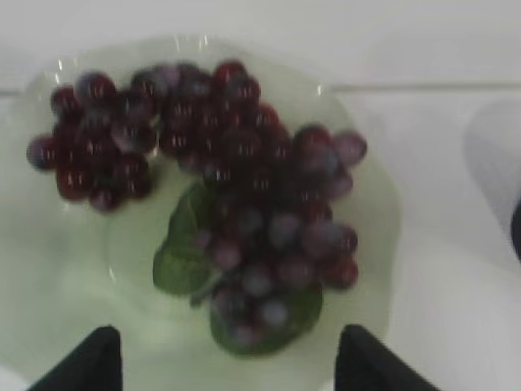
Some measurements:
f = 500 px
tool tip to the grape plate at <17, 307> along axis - 6 inches
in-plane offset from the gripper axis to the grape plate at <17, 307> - left: 5 inches, down: 3 inches
